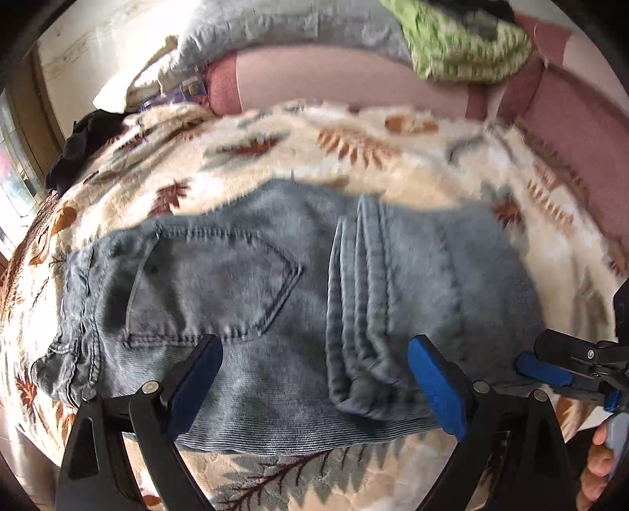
**Question:** Tell me the distance between the camera and the spot at pixel x=246, y=432.
[a] 10.4 centimeters
[b] 5.3 centimeters
**Answer:** [a] 10.4 centimeters

**Question:** From this vantage point, how far off is the spot at pixel x=230, y=298?
[a] 28.5 centimeters
[b] 5.2 centimeters
[c] 16.2 centimeters
[d] 9.2 centimeters
**Answer:** [c] 16.2 centimeters

**Question:** Length of the straight line joining the spot at pixel x=378, y=254 and the spot at pixel x=330, y=302?
[a] 7.6 centimeters
[b] 5.3 centimeters
**Answer:** [b] 5.3 centimeters

**Question:** Not the pixel distance, the real one: how far is the spot at pixel x=246, y=432 from the spot at pixel x=133, y=284?
[a] 7.3 centimeters
[b] 13.1 centimeters
**Answer:** [b] 13.1 centimeters

